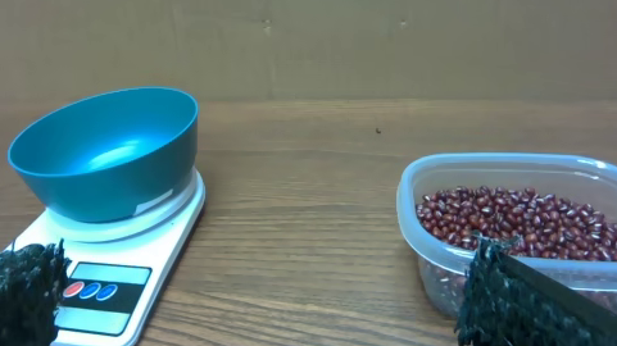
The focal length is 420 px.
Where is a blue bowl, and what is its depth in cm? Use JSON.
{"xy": [101, 155], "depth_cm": 44.1}
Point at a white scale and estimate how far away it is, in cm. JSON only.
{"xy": [125, 251], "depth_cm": 34.1}
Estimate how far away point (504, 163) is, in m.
0.32
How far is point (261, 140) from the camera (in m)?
0.54
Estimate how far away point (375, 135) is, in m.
0.52
